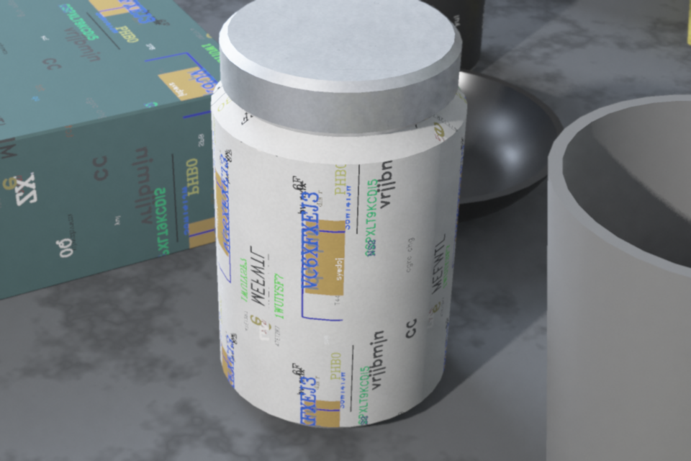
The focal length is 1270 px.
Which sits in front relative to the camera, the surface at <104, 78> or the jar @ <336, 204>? The jar @ <336, 204>
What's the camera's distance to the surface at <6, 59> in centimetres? About 42.7 cm
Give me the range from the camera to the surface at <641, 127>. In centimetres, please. About 29.5 cm
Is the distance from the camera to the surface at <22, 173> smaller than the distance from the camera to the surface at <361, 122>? No
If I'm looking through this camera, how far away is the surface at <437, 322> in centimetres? About 35.4 cm
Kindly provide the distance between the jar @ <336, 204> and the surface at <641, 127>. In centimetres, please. About 7.5 cm
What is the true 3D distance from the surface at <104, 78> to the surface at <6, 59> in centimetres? About 3.7 cm
